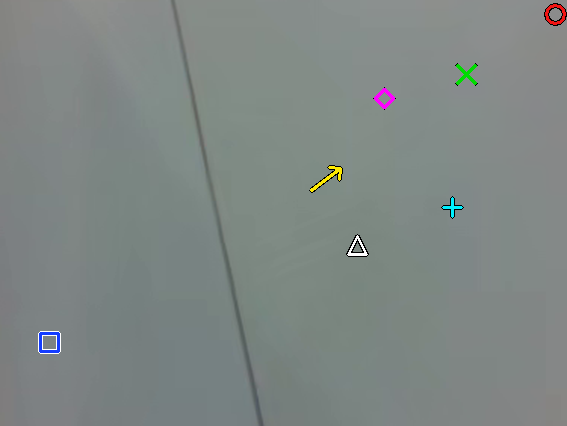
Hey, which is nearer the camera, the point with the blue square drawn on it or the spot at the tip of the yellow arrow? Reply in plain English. That would be the spot at the tip of the yellow arrow.
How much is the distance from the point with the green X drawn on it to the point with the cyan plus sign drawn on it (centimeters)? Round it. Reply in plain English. My estimate is 6 cm.
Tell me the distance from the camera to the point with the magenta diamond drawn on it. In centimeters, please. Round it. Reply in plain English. Close to 47 cm.
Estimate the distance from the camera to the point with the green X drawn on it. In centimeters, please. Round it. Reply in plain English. Its depth is about 44 cm.
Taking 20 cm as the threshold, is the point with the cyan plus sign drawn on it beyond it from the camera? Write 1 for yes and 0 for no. 1
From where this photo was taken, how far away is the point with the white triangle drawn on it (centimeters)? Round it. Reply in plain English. It's about 49 cm away.
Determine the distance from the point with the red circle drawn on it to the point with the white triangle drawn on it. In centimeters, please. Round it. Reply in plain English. Straight line: 16 cm.
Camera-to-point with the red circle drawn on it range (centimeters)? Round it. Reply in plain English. 40 cm or so.
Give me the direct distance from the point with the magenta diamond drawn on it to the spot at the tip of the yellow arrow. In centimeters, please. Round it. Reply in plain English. I get 5 cm.
